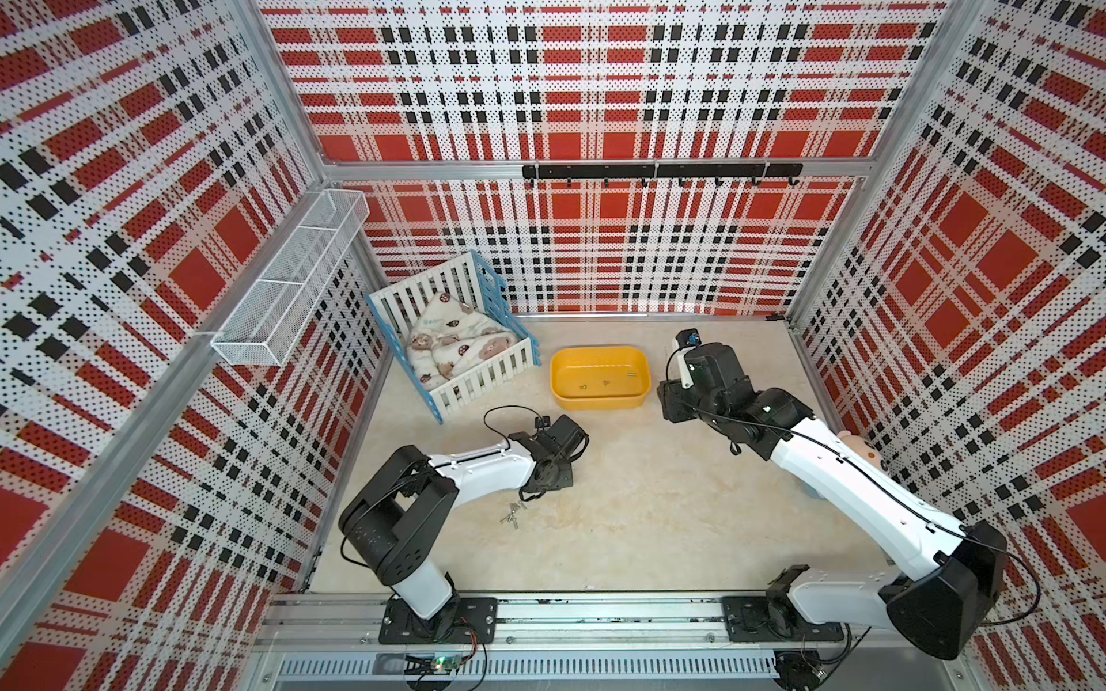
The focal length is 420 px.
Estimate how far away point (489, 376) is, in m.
1.038
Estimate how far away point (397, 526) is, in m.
0.468
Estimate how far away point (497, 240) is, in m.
1.097
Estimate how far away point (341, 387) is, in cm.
101.8
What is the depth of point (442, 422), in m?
1.014
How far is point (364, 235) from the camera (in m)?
1.065
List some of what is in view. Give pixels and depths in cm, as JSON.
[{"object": "yellow plastic storage box", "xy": [583, 378], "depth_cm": 108.9}, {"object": "white patterned blanket", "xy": [446, 335], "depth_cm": 116.7}]
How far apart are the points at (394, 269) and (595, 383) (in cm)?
63.8
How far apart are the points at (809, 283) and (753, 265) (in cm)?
16.4
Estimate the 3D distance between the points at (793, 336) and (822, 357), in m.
0.103
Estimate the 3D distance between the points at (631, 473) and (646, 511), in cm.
8.9
